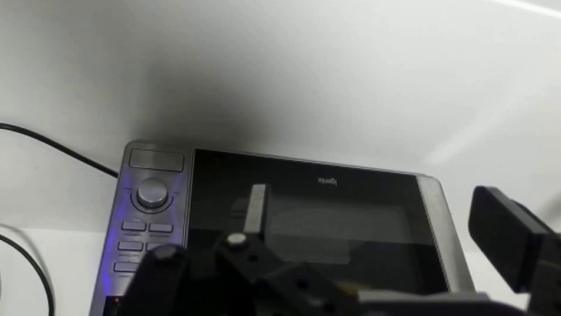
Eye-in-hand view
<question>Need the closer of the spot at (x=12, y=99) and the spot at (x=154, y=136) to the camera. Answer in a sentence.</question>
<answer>The spot at (x=12, y=99) is closer to the camera.</answer>
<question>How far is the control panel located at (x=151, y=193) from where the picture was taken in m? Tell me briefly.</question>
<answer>Looks like 0.443 metres.</answer>
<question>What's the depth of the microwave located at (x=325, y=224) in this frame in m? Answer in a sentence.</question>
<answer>It's about 0.489 metres away.</answer>
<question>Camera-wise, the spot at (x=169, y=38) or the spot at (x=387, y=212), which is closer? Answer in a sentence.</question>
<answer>It's the spot at (x=169, y=38).</answer>
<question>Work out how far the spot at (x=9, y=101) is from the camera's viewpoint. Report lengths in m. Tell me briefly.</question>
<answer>Around 0.441 metres.</answer>
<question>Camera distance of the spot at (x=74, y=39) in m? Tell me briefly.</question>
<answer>About 0.378 metres.</answer>
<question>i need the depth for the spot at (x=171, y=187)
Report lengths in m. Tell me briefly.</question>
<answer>Roughly 0.464 metres.</answer>
